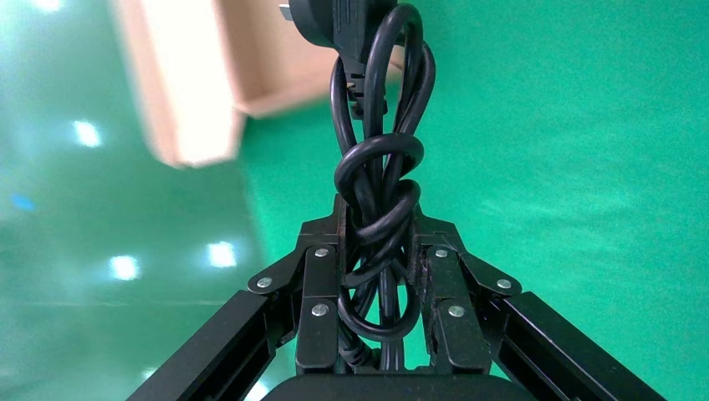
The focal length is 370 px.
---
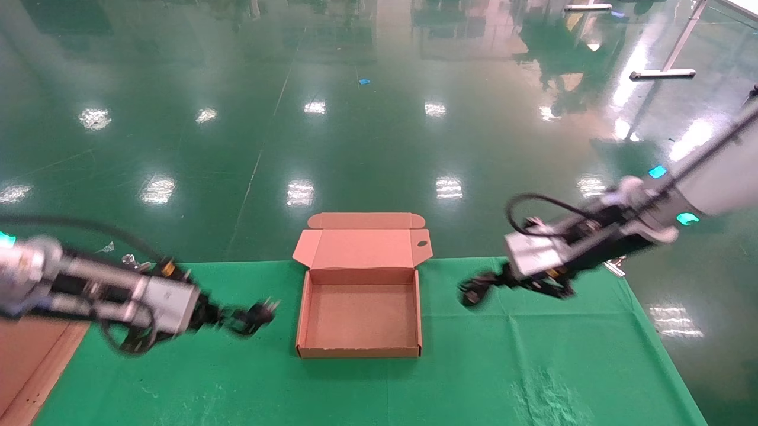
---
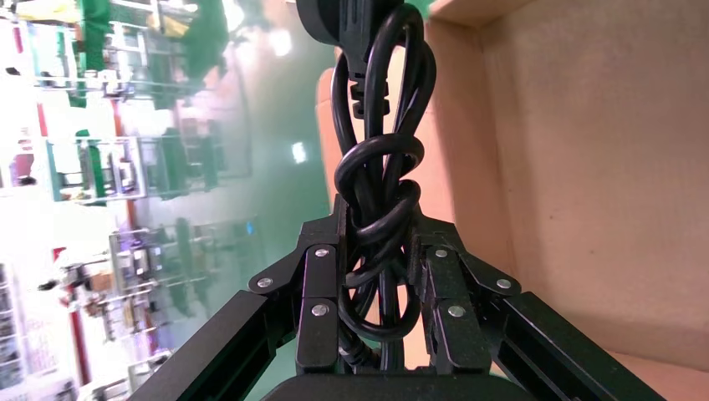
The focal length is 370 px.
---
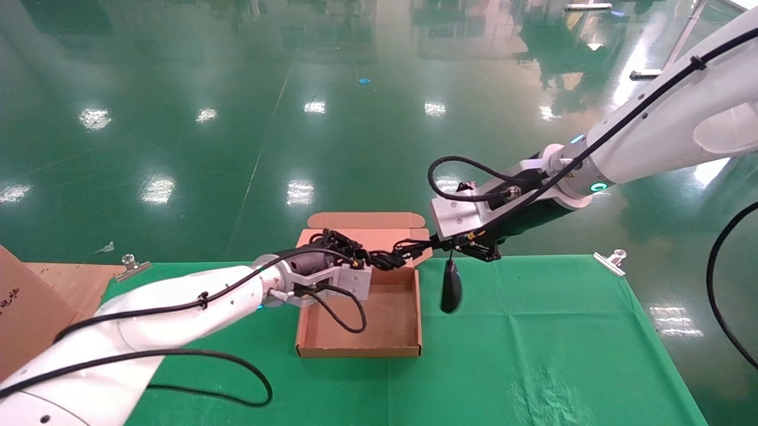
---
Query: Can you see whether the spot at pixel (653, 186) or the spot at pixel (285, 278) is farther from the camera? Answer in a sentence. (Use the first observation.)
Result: The spot at pixel (653, 186) is the farther one.
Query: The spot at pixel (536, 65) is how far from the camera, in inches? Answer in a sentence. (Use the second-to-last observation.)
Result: The depth is 9.2 in.
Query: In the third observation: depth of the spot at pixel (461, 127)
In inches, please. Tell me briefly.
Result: Estimated at 10.0 in.
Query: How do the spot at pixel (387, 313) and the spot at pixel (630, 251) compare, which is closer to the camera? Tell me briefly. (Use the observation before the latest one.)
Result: Going with the spot at pixel (387, 313).
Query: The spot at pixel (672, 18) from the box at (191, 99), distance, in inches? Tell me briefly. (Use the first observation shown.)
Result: Roughly 18.9 in.
